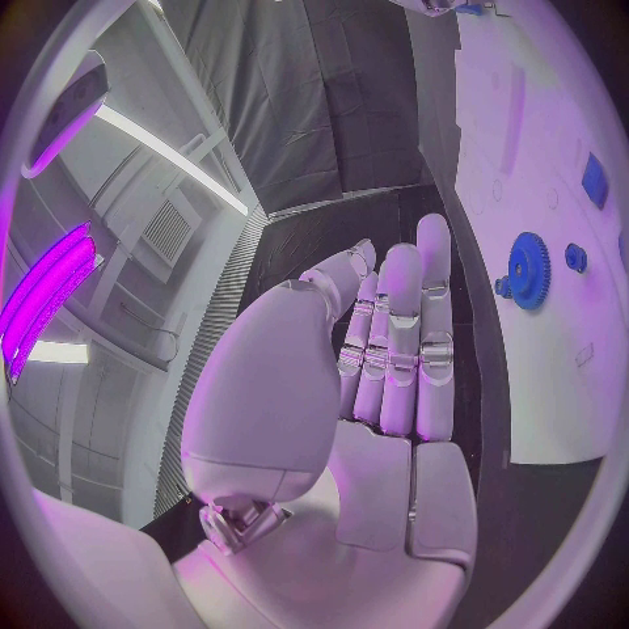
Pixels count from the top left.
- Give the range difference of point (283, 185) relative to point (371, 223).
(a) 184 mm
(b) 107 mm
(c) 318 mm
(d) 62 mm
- a
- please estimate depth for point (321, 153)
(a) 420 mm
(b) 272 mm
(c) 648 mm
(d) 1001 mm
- d
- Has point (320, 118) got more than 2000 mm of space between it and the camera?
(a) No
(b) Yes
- a
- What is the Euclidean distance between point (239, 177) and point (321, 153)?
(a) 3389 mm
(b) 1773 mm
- b
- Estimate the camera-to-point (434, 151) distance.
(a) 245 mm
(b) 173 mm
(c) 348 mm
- c
